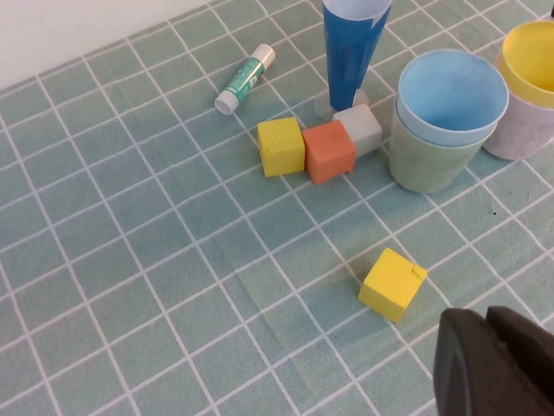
Question: Which is the wider of the two in real life, the light blue cup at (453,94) or the yellow cube at (393,282)?
Answer: the light blue cup

Question: Is the orange cube at (330,146) thinner than 0.019 metres in width? Return a boolean.
Answer: false

Question: In image coordinates, is the light blue cup located right or left of the white block at (358,120)?
Answer: right

Question: Left or right: which way does the orange cube at (330,146) travel to reach the light blue cup in this shot?
Answer: right

Question: Should the yellow cube at (393,282) go down or up in the frame in order to reach the orange cube at (330,146)?
Answer: up

Question: Which way, up or down in the image, would the white block at (358,120) have to slide to end up at the yellow cube at (393,282)?
Answer: down

